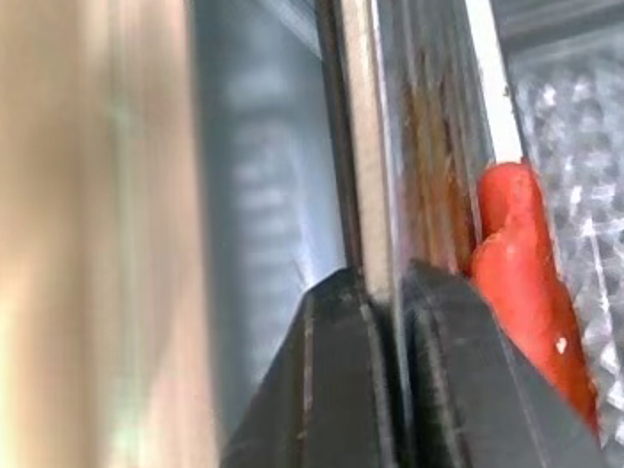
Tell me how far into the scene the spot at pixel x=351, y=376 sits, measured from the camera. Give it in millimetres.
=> It's about 68 millimetres away.
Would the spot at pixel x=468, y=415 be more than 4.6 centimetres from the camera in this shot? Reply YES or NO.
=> YES
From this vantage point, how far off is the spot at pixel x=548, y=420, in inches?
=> Looks like 2.5 inches.
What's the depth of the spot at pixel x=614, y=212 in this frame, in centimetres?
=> It's 33.9 centimetres away.
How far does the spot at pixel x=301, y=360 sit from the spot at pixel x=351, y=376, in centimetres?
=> Roughly 0.6 centimetres in a straight line.
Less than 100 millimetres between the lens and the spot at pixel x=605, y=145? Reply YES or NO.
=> NO
